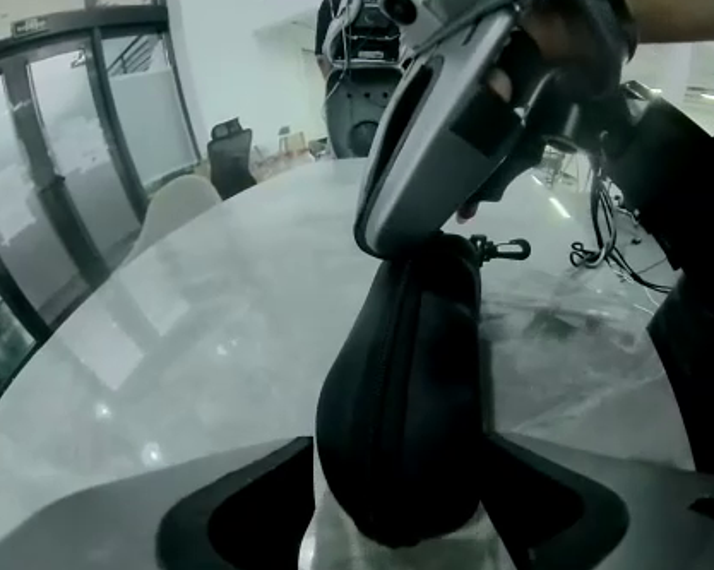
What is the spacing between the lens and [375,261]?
0.815ft

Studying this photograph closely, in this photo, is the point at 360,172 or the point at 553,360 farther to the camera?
the point at 360,172

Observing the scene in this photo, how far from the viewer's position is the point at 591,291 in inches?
6.48

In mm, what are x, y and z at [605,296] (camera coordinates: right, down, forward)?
(204, 5, 157)

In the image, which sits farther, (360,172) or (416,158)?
(360,172)

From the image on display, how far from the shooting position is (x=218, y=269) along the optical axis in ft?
0.945

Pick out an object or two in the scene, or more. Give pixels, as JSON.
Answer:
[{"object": "small metal clip", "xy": [490, 245]}, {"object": "case", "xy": [403, 406]}]

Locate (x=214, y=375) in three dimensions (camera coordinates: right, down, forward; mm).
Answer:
(-99, 59, 164)

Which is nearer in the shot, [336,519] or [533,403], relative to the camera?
[336,519]

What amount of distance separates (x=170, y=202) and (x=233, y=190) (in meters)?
1.684

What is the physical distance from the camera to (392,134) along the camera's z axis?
0.397ft

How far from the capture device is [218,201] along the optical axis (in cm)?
71.4

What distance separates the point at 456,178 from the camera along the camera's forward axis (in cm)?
9.2

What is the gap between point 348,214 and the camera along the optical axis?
35.9 cm

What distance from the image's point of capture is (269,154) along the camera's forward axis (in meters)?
3.307

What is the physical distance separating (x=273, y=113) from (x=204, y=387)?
414.6 cm

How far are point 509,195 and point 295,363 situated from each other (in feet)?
1.291

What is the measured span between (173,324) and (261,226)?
198 mm
